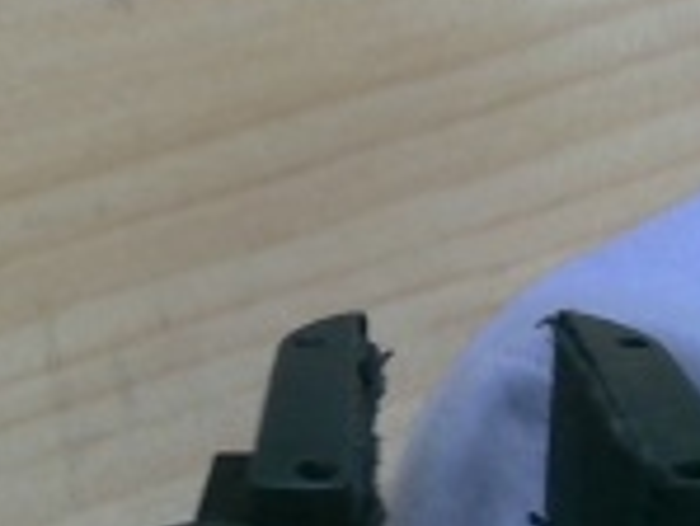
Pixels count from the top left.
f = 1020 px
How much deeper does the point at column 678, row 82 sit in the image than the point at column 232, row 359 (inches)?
Approx. 0.9 in.
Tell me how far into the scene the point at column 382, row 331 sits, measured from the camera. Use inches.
Approx. 5.6 in.
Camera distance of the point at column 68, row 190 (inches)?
Approx. 6.2 in.
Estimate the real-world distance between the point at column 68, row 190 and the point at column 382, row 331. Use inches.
Approx. 2.1 in.
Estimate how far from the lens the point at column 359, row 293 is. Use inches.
Approx. 5.7 in.
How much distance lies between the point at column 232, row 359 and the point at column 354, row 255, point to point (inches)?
Approx. 0.9 in.
